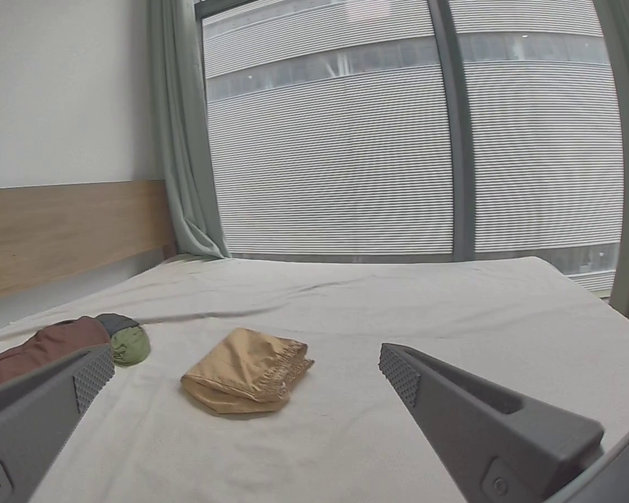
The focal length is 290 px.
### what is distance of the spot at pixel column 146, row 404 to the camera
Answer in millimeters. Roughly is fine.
500 millimeters, roughly.

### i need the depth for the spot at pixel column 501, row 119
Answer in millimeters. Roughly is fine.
Approximately 1213 millimeters.

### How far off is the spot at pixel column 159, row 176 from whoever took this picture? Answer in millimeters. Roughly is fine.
Somewhere near 1499 millimeters.

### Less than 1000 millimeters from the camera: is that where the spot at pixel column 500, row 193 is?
nope

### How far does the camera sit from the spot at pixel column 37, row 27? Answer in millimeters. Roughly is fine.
It's roughly 621 millimeters from the lens.

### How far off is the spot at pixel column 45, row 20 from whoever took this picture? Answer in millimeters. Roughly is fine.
About 646 millimeters.

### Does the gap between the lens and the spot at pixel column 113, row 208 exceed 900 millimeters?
yep

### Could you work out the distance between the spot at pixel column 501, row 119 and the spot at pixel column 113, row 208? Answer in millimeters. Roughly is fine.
1935 millimeters

